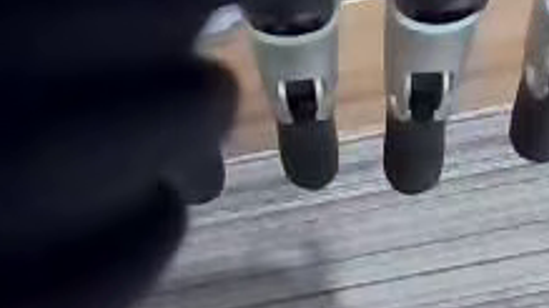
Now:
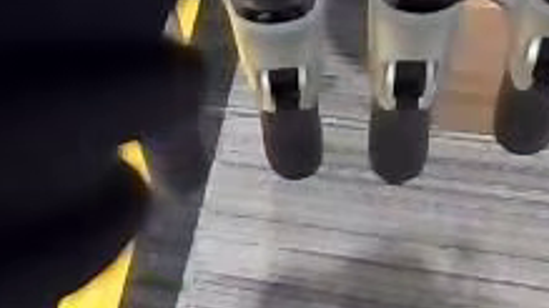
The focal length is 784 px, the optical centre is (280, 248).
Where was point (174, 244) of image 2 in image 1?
out of view
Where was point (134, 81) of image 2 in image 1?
on the gripper
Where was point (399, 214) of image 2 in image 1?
hidden
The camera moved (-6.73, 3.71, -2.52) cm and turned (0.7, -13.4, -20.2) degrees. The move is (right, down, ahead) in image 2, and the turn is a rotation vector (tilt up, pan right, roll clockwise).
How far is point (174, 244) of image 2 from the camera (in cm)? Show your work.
In image 1: out of view, so can't triangulate
Estimated depth ≈ 67.5 cm
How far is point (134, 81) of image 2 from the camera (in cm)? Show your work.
In image 1: it moves with the camera, so can't triangulate
Estimated depth ≈ 7.1 cm
